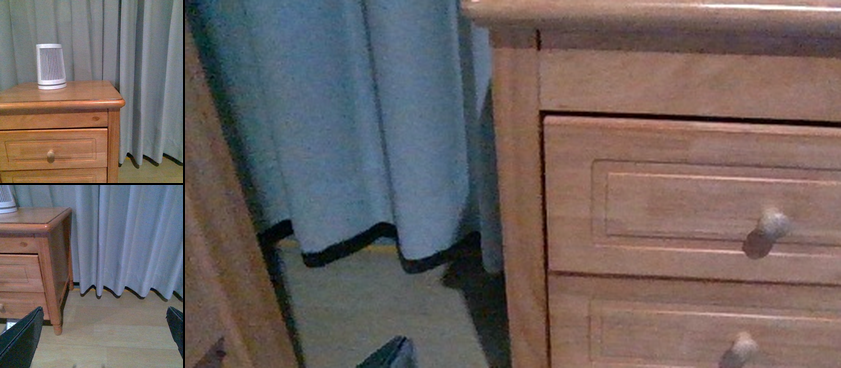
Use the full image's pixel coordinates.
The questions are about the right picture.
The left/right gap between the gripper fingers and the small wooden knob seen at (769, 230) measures 11.6 cm to the right.
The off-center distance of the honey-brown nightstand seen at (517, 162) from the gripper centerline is 7.5 cm to the left.
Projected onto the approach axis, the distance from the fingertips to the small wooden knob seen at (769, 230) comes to 34.3 cm.
